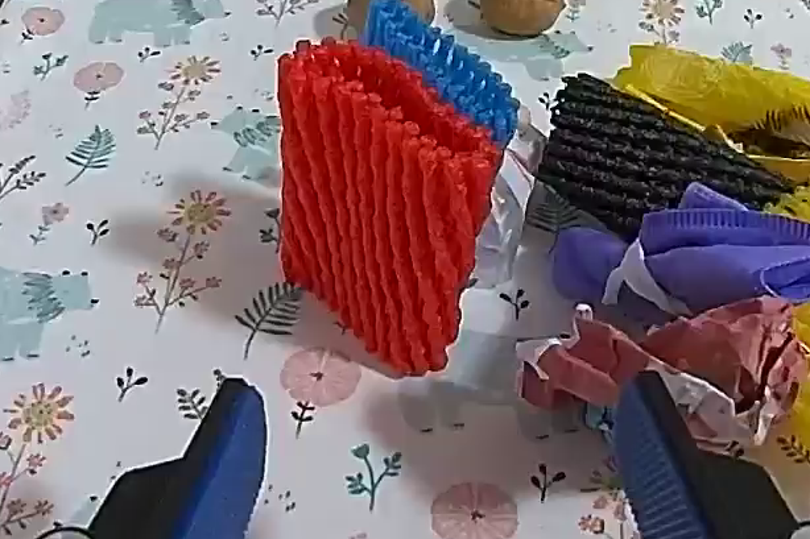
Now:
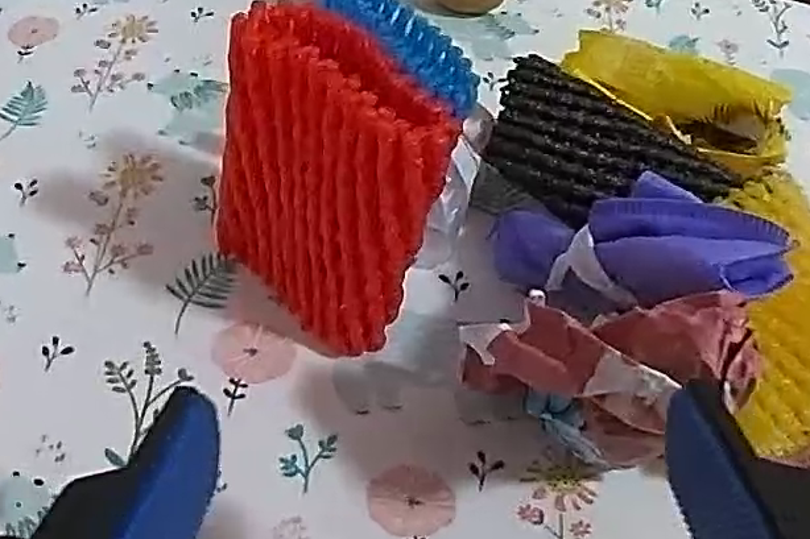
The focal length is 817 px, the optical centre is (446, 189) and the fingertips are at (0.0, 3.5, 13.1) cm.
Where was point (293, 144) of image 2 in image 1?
[344, 177]
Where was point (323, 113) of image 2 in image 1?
[370, 146]
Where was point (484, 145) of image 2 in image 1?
[538, 165]
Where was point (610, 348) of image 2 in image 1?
[653, 358]
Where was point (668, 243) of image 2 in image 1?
[712, 252]
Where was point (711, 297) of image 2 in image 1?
[753, 303]
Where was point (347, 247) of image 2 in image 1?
[402, 272]
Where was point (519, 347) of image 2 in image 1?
[568, 361]
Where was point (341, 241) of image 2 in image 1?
[396, 267]
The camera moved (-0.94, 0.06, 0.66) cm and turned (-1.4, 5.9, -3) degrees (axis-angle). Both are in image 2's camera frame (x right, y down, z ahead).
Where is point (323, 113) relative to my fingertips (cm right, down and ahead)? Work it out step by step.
Same point in image 1: (370, 146)
Lens distortion: small
Without the rotation = (370, 146) rotated by (1.4, -5.9, 3) degrees = (287, 119)
Shift in x = 287 - 323 = -36 px
Pixels from centre = 287 - 446 = -159 px
Depth = (focal length * move right - pixels from centre * move ahead) / shift = (817 * (-0.94) - (-159) * 0.66) / (-36) = (-767.98 - (-104.94)) / (-36) = -663.04 / (-36) = 18.4 cm
Right of the camera = (x - centre x) * depth / focal length = (323 - 446) * 18.4 / 817 = -2.8 cm
Down from the camera = (y - centre y) * depth / focal length = (113 - 189) * 18.4 / 817 = -1.7 cm
From the fingertips = (right, down, depth) - fingertips = (-2.8, -1.7, 18.4) - (0.0, 3.5, 13.1) = (-2.8, -5.2, 5.3) cm
Between the fingers? no
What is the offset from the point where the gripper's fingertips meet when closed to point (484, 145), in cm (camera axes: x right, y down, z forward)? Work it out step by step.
Same point in image 1: (538, 165)
Lens distortion: small
Without the rotation = (538, 165) rotated by (1.4, -5.9, 3) degrees = (455, 148)
Shift in x = 455 - 484 = -29 px
Pixels from centre = 455 - 446 = 9 px
Depth = (focal length * move right - pixels from centre * move ahead) / shift = (817 * (-0.94) - 9 * 0.66) / (-29) = (-767.98 - 5.94) / (-29) = -773.92 / (-29) = 26.7 cm
Right of the camera = (x - centre x) * depth / focal length = (484 - 446) * 26.7 / 817 = 1.2 cm
Down from the camera = (y - centre y) * depth / focal length = (145 - 189) * 26.7 / 817 = -1.4 cm
From the fingertips = (right, down, depth) - fingertips = (1.2, -1.4, 26.7) - (0.0, 3.5, 13.1) = (1.2, -4.9, 13.6) cm
Between the fingers? no
